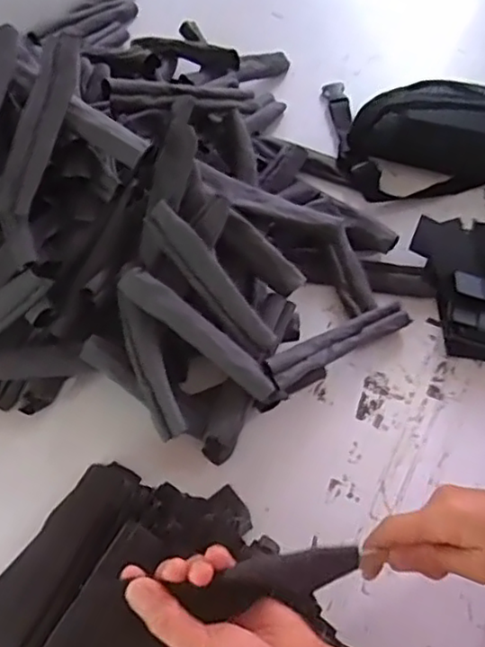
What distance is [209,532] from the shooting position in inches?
23.24

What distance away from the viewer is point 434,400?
71.8 cm

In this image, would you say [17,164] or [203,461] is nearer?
[17,164]

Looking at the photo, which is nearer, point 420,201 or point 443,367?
point 443,367

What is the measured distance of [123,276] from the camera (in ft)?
2.093

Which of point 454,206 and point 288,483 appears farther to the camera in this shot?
point 454,206

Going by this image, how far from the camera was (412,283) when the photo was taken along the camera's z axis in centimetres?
76.5

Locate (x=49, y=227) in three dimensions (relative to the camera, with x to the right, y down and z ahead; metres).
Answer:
(-0.206, -0.104, 0.660)

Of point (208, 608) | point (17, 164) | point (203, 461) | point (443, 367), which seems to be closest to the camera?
point (208, 608)

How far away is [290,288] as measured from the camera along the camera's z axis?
0.688 meters

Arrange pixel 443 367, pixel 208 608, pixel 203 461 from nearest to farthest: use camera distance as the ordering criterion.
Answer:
1. pixel 208 608
2. pixel 203 461
3. pixel 443 367

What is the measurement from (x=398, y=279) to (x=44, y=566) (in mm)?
496

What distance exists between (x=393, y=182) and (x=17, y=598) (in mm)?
647

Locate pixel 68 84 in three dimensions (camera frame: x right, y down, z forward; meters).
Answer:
(-0.181, -0.251, 0.636)

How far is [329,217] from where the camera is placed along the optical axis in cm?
74.7

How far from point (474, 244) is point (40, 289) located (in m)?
0.496

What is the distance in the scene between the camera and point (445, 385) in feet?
2.384

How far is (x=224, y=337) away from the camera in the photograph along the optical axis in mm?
653

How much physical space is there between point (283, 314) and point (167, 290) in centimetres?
13.4

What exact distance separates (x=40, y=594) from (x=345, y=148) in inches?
24.81

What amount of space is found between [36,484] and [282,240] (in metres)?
0.397

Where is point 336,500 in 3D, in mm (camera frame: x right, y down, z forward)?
(96, 180, 670)

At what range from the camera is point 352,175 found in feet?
2.712
